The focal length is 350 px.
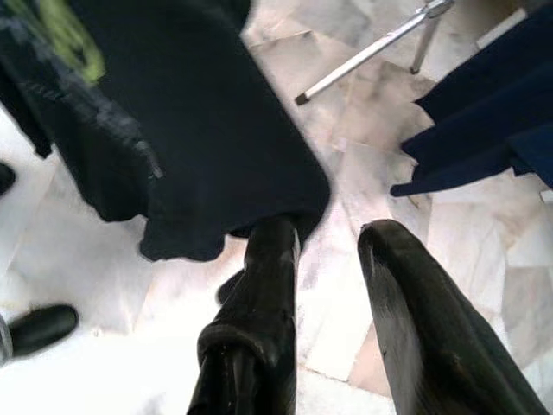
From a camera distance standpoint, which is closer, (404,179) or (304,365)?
(304,365)

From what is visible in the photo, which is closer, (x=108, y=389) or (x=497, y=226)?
(x=108, y=389)

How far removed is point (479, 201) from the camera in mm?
1088

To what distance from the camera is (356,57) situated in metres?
0.85

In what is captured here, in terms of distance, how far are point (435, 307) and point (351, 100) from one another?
3.227 ft

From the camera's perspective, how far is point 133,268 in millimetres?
686

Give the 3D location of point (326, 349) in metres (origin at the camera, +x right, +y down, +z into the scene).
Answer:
(0.112, 0.331, 0.814)

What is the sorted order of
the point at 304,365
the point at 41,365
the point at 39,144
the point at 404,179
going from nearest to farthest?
the point at 39,144 → the point at 41,365 → the point at 304,365 → the point at 404,179

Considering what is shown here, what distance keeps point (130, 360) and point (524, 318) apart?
3.545 feet

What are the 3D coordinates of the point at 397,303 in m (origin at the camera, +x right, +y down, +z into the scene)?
(0.024, 0.019, 0.071)

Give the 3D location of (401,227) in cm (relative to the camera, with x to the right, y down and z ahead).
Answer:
(3.1, 0.5, 8.9)

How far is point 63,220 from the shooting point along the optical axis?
660 mm

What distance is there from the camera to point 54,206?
65.9 centimetres

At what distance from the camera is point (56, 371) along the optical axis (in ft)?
2.01

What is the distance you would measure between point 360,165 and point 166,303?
0.59 meters

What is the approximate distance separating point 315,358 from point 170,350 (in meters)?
0.33

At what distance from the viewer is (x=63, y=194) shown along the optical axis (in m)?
0.67

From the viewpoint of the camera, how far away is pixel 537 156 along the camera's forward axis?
52.3cm

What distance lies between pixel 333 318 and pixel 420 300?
81.2 centimetres

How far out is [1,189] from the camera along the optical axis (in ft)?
2.01

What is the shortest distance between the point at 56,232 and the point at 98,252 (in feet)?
0.27

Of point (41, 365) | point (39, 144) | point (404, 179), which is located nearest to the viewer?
point (39, 144)

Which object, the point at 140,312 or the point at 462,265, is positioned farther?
the point at 462,265
